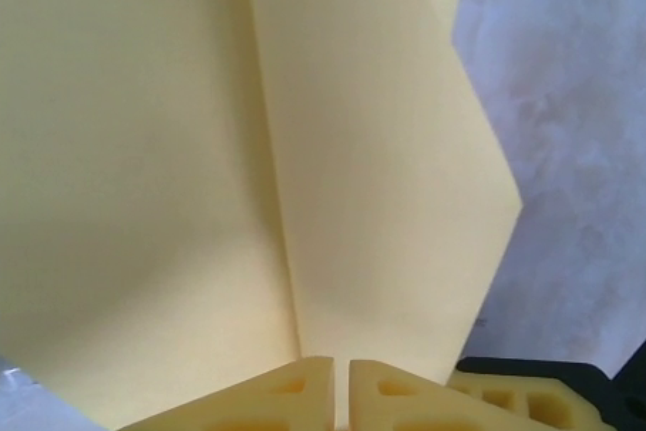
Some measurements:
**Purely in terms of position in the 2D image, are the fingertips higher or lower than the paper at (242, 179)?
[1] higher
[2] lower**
2

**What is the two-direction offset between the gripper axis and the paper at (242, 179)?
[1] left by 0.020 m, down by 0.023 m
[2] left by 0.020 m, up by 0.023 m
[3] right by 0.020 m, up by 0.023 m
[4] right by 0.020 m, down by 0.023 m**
2

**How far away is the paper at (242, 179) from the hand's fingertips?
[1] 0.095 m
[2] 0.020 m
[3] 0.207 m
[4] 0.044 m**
4

